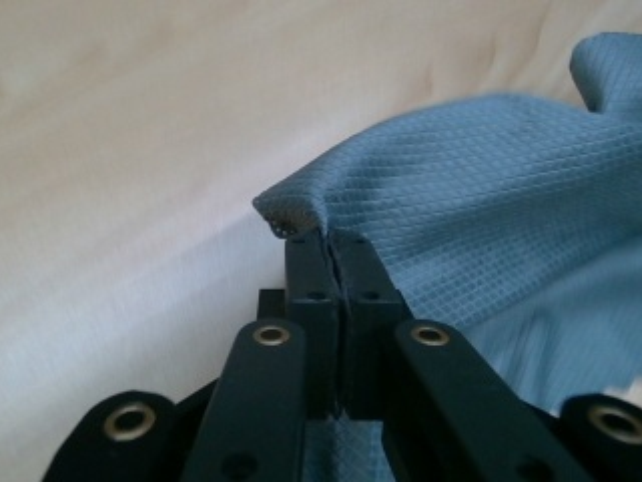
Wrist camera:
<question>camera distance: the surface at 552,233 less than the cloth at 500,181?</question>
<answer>no</answer>
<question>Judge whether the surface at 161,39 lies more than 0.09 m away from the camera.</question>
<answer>yes</answer>
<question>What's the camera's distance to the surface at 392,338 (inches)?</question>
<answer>3.0 in</answer>
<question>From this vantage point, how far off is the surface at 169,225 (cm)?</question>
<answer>16.7 cm</answer>
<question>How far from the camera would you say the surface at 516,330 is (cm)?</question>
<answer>17.3 cm</answer>
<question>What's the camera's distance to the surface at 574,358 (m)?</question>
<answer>0.174 m</answer>
